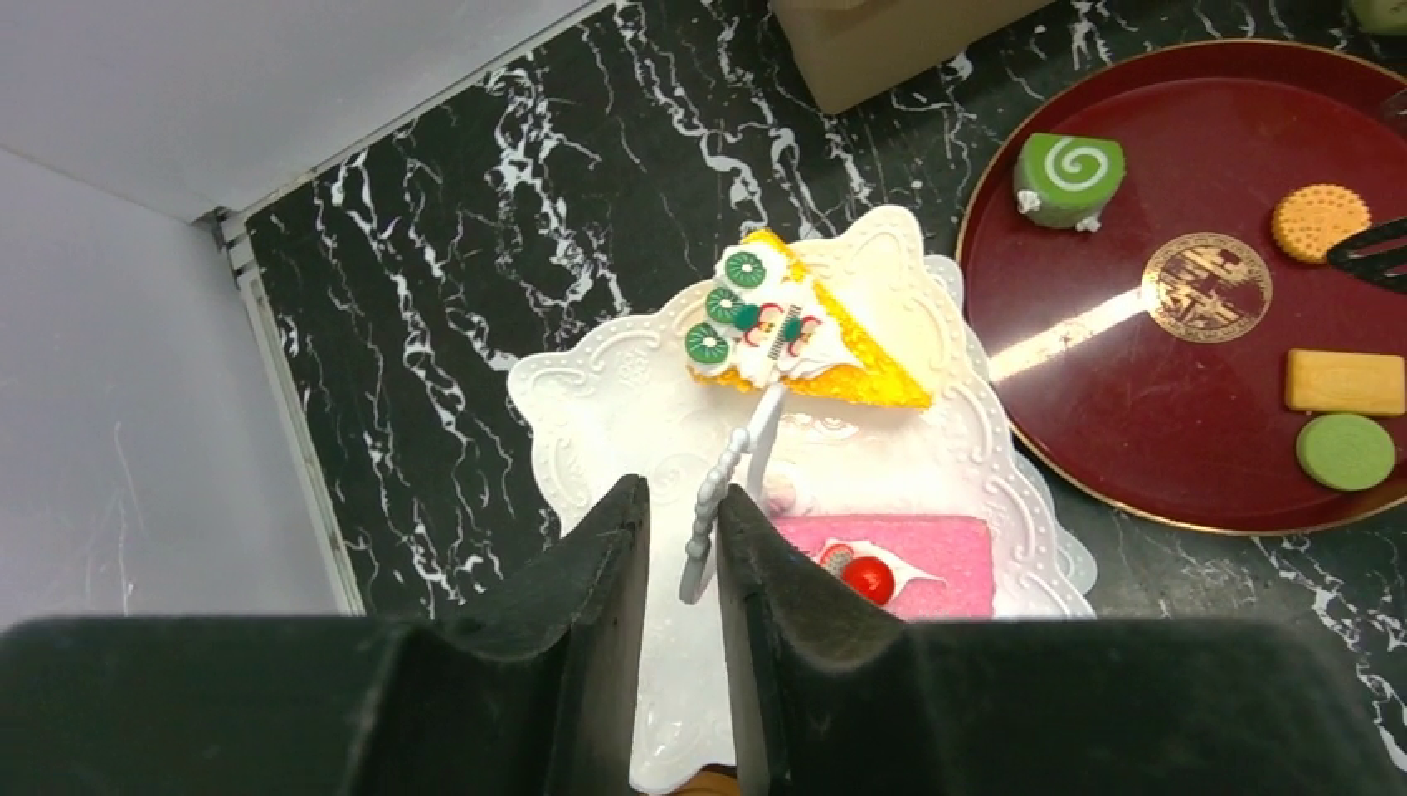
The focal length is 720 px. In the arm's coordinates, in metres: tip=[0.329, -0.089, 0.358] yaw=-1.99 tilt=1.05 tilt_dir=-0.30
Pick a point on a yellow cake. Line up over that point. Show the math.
Yellow cake: at (778, 330)
Where the gripper would land: (794, 511)
Gap right in the image ≈ 0.017 m, after correcting for the viewing angle (in raw pixels, the point is left of the landing spot)
Gap up in the image ≈ 0.046 m
Image right, in the arm's axes = (cos(yaw), sin(yaw)) = (cos(-1.99), sin(-1.99)) = (-0.407, -0.913)
Image up, in the arm's axes = (-sin(yaw), cos(yaw)) = (0.913, -0.407)
Move = gap right × image right + gap up × image up = 0.017 × (-0.407, -0.913) + 0.046 × (0.913, -0.407) = (0.035, -0.034) m
Target = tip + move = (0.329, -0.089) + (0.035, -0.034) = (0.364, -0.123) m
Length of the move = √(0.035² + (-0.034)²) = 0.049 m
Lined up already (within 0.02 m)? 0.049 ≥ 0.02, so no
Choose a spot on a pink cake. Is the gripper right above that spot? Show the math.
Pink cake: at (934, 548)
Where the gripper would land: (794, 511)
Gap right in the image ≈ 0.056 m
Gap up in the image ≈ -0.013 m
Image right, in the arm's axes = (cos(yaw), sin(yaw)) = (cos(-1.99), sin(-1.99)) = (-0.407, -0.913)
Image up, in the arm's axes = (-sin(yaw), cos(yaw)) = (0.913, -0.407)
Move = gap right × image right + gap up × image up = 0.056 × (-0.407, -0.913) + (-0.013) × (0.913, -0.407) = (-0.035, -0.046) m
Target = tip + move = (0.329, -0.089) + (-0.035, -0.046) = (0.294, -0.135) m
Length of the move = √((-0.035)² + (-0.046)²) = 0.058 m
Lined up (within 0.02 m)? 0.058 ≥ 0.02, so no
